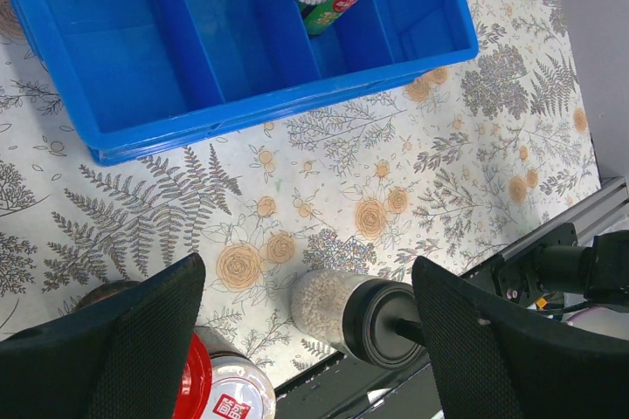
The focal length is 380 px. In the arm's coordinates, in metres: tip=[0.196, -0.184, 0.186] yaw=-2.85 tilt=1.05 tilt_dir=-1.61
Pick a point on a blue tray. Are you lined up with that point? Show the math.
Blue tray: pixel (177, 72)
Where the gripper would land if lowered vertically: (201, 252)
Gap right in the picture ≈ -0.025 m
Gap up in the picture ≈ 0.142 m
Picture right, in the arm's axes = (cos(yaw), sin(yaw)) = (cos(-2.85), sin(-2.85)) = (-0.958, -0.287)
Picture up, in the arm's axes = (-sin(yaw), cos(yaw)) = (0.287, -0.958)
Move = gap right · picture right + gap up · picture up = -0.025 · (-0.958, -0.287) + 0.142 · (0.287, -0.958) = (0.065, -0.129) m
New position = tip + move = (0.196, -0.184) + (0.065, -0.129) = (0.261, -0.313) m
Length of the move = √(0.065² + (-0.129)²) = 0.144 m
Lined up (within 0.02 m)? 0.144 ≥ 0.02, so no
